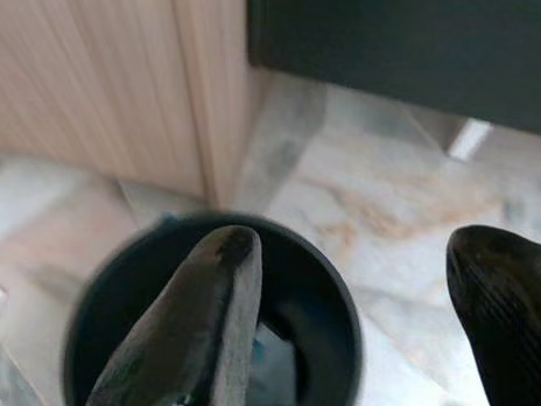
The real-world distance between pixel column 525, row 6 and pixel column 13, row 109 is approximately 63.2cm.
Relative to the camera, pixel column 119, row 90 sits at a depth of 53.6cm.
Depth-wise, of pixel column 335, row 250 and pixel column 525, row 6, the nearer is pixel column 525, row 6.
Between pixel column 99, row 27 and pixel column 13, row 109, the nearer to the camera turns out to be pixel column 99, row 27.
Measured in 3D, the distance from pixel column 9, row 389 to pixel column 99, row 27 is 53.4cm.
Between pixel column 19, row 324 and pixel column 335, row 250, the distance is 51.1cm.
